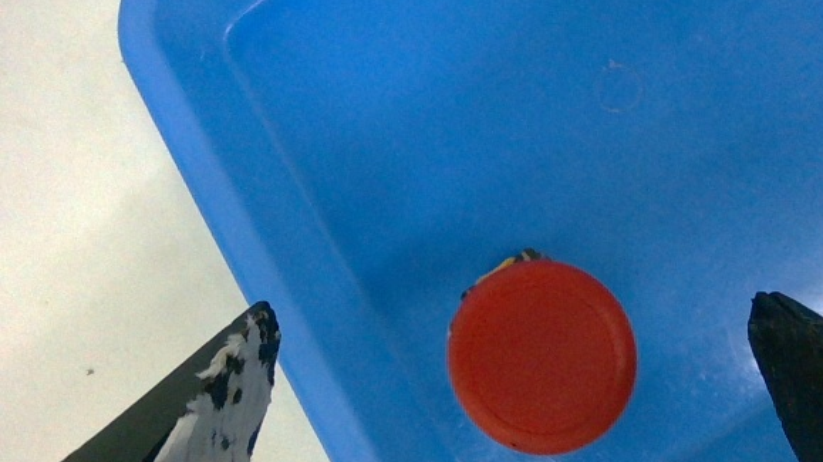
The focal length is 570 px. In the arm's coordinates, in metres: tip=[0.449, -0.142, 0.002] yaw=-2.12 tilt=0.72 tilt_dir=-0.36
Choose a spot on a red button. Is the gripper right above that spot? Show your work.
Red button: at (542, 343)
Going straight down, the gripper lands at: (526, 314)
Gap right in the image ≈ 0.004 m
Gap up in the image ≈ -0.006 m
Image right, in the arm's axes = (cos(yaw), sin(yaw)) = (cos(-2.12), sin(-2.12)) = (-0.522, -0.853)
Image up, in the arm's axes = (-sin(yaw), cos(yaw)) = (0.853, -0.522)
Move = gap right · image right + gap up · image up = 0.004 · (-0.522, -0.853) + (-0.006) · (0.853, -0.522) = (-0.007, 0.000) m
Goal = tip + move = (0.449, -0.142) + (-0.007, 0.000) = (0.442, -0.142) m
Length of the move = √((-0.007)² + 0.000²) = 0.007 m
Lined up (within 0.02 m)? 0.007 < 0.02, so yes
